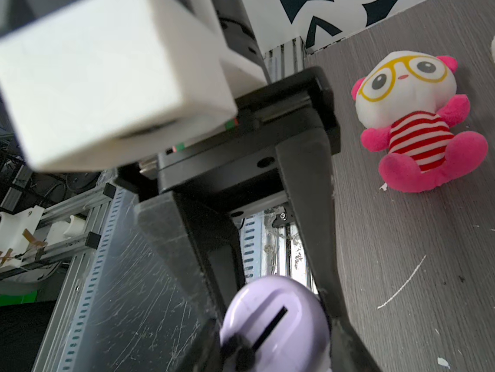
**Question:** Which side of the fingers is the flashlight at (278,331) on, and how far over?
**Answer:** 0.2 centimetres to the left

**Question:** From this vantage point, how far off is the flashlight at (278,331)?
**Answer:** around 9.8 centimetres

